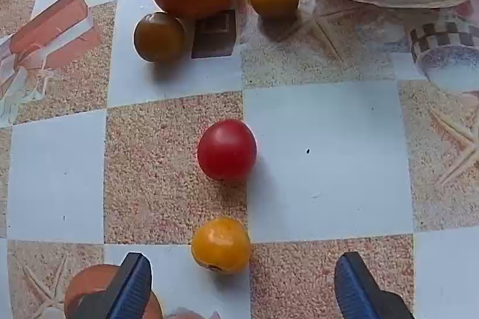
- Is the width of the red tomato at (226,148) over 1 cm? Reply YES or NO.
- YES
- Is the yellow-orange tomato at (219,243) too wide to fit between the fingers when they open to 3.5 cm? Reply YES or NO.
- NO
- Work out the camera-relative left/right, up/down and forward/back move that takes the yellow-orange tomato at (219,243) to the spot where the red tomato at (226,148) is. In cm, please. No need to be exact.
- Right: 0 cm, up: 3 cm, forward: 0 cm
